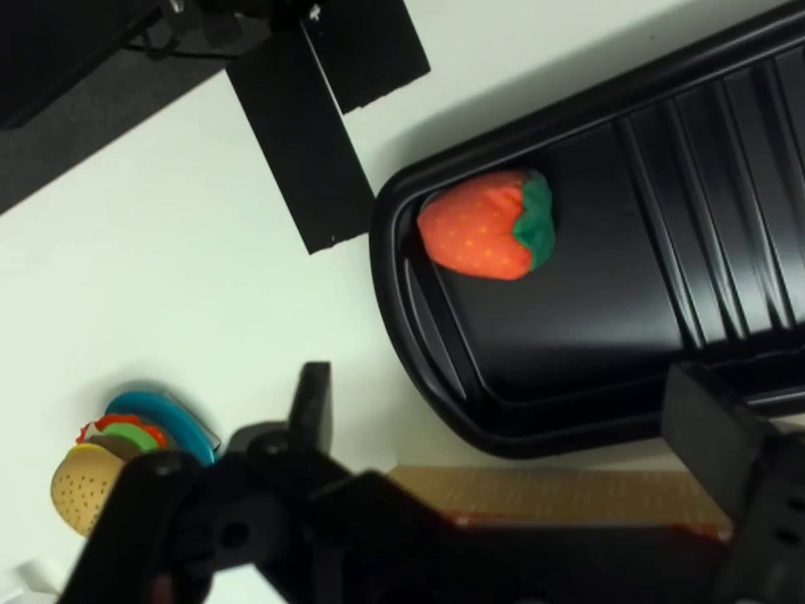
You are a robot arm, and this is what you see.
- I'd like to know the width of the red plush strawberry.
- about 2.2 in
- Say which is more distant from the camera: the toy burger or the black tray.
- the toy burger
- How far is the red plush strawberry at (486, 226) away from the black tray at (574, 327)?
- about 3.3 in
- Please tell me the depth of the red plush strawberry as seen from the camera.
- about 9.7 in
